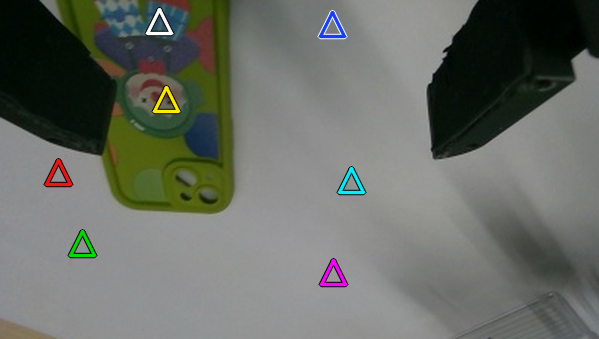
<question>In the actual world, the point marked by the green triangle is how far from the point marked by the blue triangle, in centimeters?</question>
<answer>22.9 centimeters.</answer>
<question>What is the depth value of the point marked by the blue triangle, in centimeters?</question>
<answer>16.6 centimeters.</answer>
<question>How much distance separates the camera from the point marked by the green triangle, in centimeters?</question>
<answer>23.7 centimeters.</answer>
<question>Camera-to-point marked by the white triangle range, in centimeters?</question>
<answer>15.2 centimeters.</answer>
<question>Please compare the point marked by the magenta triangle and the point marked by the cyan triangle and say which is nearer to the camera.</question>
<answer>The point marked by the cyan triangle.</answer>
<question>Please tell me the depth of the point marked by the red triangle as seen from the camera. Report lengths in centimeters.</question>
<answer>20.4 centimeters.</answer>
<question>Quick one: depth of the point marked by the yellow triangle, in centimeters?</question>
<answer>17.2 centimeters.</answer>
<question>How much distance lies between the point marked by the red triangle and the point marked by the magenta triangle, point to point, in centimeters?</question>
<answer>20.8 centimeters.</answer>
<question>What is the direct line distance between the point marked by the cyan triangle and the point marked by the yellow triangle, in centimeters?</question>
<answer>12.4 centimeters.</answer>
